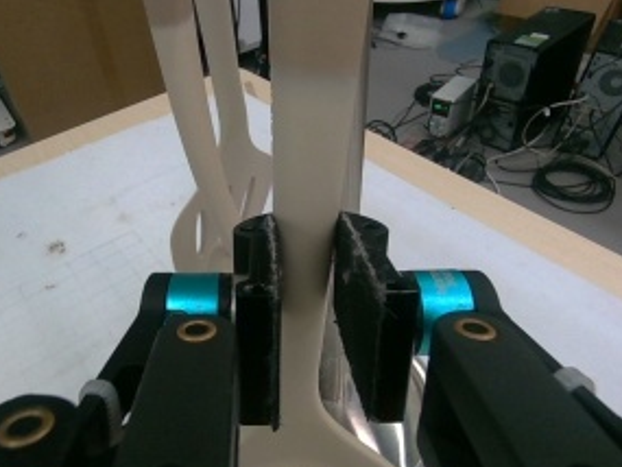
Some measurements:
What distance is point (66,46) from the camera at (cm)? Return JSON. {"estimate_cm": 167.9}
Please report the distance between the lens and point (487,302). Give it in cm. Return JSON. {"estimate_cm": 8.3}
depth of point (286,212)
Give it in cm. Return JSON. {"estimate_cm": 10.5}
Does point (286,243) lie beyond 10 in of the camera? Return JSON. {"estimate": false}
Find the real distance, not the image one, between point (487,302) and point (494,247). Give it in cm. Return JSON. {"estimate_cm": 38.8}
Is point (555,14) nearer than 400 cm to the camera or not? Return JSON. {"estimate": true}
